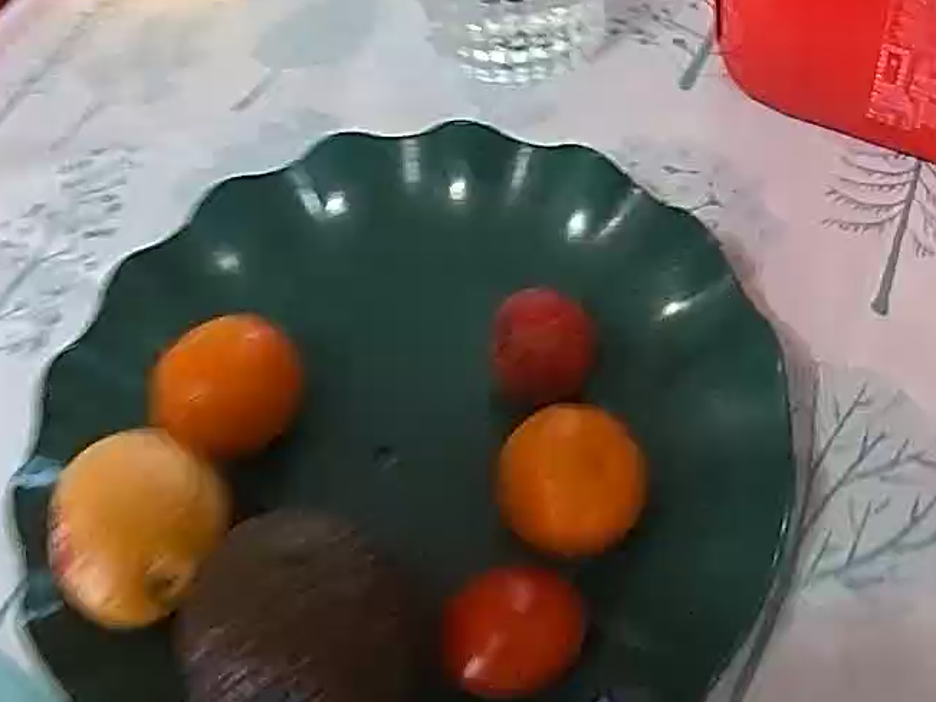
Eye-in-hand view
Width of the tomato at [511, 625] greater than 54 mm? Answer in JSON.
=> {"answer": false}
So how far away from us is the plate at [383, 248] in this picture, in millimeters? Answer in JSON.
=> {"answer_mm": 300}
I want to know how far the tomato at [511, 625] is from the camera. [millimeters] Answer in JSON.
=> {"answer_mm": 217}
